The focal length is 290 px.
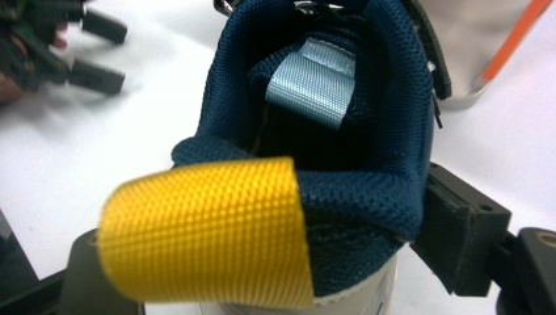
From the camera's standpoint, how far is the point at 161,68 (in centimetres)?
28.5

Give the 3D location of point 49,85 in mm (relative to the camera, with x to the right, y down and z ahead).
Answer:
(-237, -74, 293)

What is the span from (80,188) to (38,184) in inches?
1.52

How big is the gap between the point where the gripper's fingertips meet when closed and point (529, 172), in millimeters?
156

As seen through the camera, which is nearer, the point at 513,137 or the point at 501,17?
the point at 513,137

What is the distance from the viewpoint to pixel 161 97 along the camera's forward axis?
258 mm

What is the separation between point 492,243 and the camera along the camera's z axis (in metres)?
0.069

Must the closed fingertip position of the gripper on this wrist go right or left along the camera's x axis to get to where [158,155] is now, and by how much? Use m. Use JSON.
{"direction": "left", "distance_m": 0.100}

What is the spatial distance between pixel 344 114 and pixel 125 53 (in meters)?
0.319

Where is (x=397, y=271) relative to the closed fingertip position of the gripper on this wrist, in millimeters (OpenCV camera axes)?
(55, 53, 37)

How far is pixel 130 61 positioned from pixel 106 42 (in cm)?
6.2

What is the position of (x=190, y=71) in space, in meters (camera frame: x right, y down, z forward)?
(-0.084, -0.083, 0.275)

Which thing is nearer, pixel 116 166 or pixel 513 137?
pixel 513 137

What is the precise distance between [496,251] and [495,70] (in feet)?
0.605

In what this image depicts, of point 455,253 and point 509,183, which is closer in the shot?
point 455,253

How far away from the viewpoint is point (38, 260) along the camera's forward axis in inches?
7.07

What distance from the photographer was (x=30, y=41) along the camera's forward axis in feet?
0.726

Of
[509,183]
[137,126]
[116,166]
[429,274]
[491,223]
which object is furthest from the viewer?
[137,126]

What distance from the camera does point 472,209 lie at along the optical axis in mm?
69

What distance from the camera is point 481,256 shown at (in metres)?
0.070

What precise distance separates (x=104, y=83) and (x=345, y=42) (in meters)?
0.246

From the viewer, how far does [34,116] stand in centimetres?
26.7

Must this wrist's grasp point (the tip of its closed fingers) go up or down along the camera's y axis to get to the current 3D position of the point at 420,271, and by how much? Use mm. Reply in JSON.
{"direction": "down", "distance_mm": 53}

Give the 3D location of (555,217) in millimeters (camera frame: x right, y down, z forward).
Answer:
(152, 33, 155)

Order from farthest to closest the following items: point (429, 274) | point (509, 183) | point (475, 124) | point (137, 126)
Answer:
point (137, 126)
point (475, 124)
point (509, 183)
point (429, 274)

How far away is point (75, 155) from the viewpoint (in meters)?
0.230

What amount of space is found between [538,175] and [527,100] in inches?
2.58
